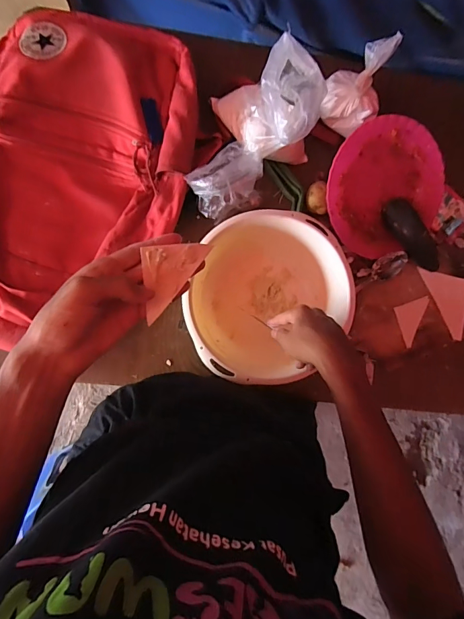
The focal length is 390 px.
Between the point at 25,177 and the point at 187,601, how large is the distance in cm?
59.9

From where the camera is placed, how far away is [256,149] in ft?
1.918

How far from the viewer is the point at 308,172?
2.215 ft

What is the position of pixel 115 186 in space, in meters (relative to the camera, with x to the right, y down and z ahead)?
(-0.188, -0.199, 0.625)

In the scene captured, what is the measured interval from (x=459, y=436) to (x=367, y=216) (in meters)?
1.230

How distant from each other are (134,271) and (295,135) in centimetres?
32.6

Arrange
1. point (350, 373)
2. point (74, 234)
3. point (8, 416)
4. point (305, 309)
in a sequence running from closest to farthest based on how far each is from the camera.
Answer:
1. point (8, 416)
2. point (350, 373)
3. point (305, 309)
4. point (74, 234)

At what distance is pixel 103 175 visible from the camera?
2.029 feet

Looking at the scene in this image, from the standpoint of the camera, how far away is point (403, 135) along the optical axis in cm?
62.6

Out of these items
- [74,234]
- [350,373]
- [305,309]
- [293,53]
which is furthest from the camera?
[74,234]

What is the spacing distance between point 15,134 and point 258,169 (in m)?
0.362

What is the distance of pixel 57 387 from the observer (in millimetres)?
322

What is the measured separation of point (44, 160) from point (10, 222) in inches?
4.24

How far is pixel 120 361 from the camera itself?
62.0 cm

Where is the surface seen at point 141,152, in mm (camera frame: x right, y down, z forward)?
(-138, -240, 590)

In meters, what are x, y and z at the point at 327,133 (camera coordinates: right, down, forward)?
(0.164, -0.300, 0.661)

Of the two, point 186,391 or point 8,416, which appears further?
point 186,391

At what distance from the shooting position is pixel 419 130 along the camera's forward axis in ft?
2.062

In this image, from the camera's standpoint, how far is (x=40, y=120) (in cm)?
58.0

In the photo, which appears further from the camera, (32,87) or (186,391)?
(32,87)

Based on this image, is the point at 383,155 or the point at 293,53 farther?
the point at 383,155

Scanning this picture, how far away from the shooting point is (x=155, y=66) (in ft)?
2.005

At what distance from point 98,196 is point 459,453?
5.185ft
